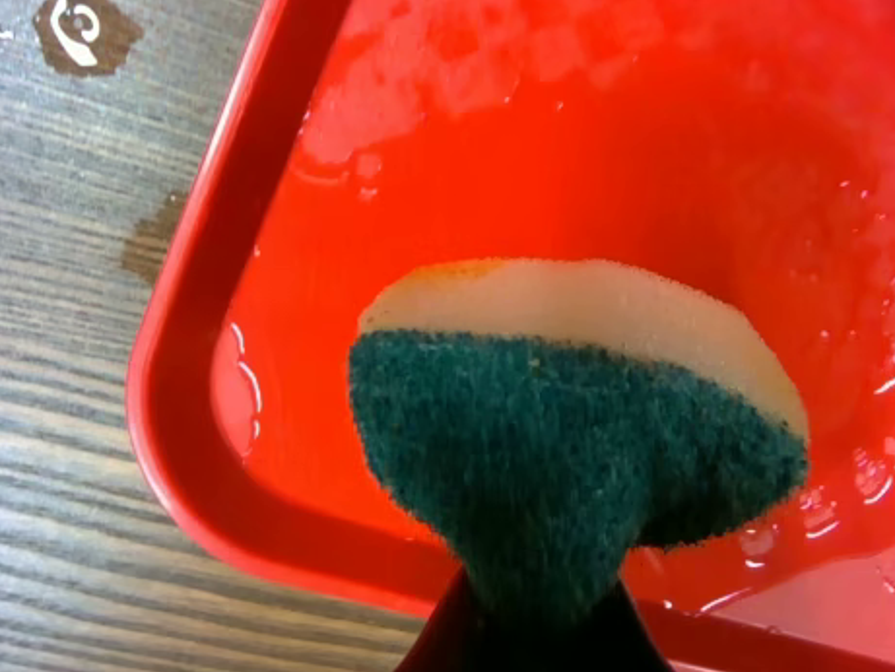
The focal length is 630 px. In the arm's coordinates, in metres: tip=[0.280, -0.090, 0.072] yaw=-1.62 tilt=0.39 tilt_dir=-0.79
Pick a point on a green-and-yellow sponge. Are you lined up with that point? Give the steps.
Green-and-yellow sponge: pixel (569, 426)
Where the gripper would land: (458, 409)
Offset right in the image ≈ -0.001 m
Offset up in the image ≈ 0.029 m, ignoring height (the point only appears below the landing spot because of the viewpoint)
Image right, in the arm's axes = (cos(yaw), sin(yaw)) = (cos(-1.62), sin(-1.62)) = (-0.049, -0.999)
Image up, in the arm's axes = (-sin(yaw), cos(yaw)) = (0.999, -0.049)
Move = offset right * image right + offset up * image up = -0.001 * (-0.049, -0.999) + 0.029 * (0.999, -0.049) = (0.029, 0.000) m
Target = tip + move = (0.280, -0.090) + (0.029, 0.000) = (0.309, -0.090) m
Length of the move = sqrt(0.029^2 + 0.000^2) = 0.029 m
Lined up (within 0.02 m)? 0.029 >= 0.02, so no
